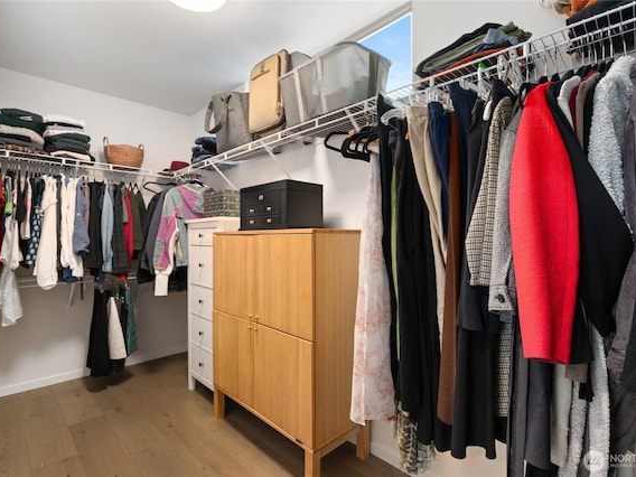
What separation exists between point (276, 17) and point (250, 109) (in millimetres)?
575

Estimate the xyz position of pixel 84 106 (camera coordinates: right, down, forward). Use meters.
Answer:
(-2.12, -1.20, 2.97)

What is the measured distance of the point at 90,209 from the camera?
2625mm

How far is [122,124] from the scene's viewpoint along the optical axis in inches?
125

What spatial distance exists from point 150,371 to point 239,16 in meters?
3.01

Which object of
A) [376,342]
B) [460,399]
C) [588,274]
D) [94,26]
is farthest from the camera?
[94,26]

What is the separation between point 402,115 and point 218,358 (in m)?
1.89

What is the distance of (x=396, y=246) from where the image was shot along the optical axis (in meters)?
0.99

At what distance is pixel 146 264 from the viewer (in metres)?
2.77

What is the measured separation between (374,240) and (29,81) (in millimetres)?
3329

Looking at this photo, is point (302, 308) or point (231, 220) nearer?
point (302, 308)

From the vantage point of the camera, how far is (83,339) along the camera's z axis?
298 cm

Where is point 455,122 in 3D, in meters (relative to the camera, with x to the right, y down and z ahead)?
(0.41, -0.34, 0.92)

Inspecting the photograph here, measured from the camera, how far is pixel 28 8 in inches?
76.6

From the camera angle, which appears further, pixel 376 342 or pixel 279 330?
pixel 279 330

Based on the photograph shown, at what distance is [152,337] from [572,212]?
3644mm

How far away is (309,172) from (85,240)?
181 cm

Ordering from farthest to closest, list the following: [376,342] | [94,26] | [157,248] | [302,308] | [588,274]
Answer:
[157,248] > [94,26] > [302,308] > [376,342] > [588,274]

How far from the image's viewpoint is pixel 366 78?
5.27 feet

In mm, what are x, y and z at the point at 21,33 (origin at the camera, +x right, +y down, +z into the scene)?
(-1960, -1364, 2176)

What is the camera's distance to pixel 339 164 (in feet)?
6.77

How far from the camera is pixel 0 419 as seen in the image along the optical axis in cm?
224

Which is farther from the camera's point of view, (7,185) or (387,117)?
(7,185)
